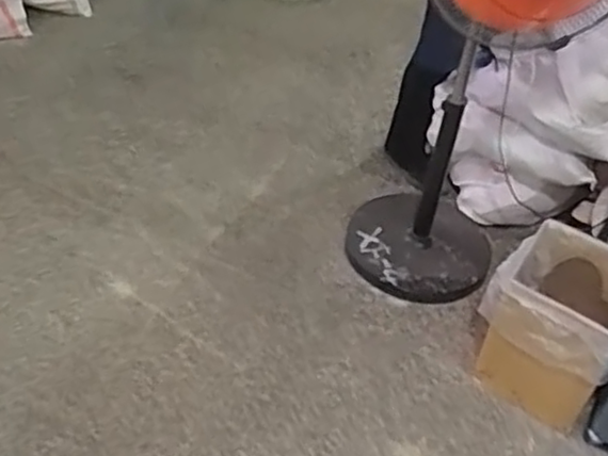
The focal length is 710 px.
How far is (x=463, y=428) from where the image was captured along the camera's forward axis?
1799mm

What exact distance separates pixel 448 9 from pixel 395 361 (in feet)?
2.90

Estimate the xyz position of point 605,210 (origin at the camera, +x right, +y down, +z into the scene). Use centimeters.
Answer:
(86.4, -5.2, 210.4)

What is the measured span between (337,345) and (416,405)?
0.25 meters

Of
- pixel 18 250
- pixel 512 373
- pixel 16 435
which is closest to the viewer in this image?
pixel 16 435

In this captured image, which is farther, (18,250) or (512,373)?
(18,250)

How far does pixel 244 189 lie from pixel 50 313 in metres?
0.74

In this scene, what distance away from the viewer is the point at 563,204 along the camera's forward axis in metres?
2.23

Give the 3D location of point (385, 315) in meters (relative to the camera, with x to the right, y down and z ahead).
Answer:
(0.223, 0.242, 2.002)

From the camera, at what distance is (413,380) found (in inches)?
72.02

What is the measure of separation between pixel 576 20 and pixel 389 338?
2.984 feet

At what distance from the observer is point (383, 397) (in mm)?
1787

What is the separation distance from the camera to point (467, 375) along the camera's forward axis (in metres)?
1.86

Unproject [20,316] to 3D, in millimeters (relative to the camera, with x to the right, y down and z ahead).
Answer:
(-758, 238, 1887)

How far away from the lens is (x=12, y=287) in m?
1.95

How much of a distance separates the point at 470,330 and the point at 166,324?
2.667 feet

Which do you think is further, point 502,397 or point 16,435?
point 502,397

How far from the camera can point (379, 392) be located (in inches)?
70.67

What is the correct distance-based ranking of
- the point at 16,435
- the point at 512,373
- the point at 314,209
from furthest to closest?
the point at 314,209, the point at 512,373, the point at 16,435

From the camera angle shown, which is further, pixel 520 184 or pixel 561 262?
pixel 520 184

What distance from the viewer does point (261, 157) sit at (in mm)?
2476

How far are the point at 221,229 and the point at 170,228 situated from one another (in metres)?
0.16

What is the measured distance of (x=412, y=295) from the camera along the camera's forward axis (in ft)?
6.73
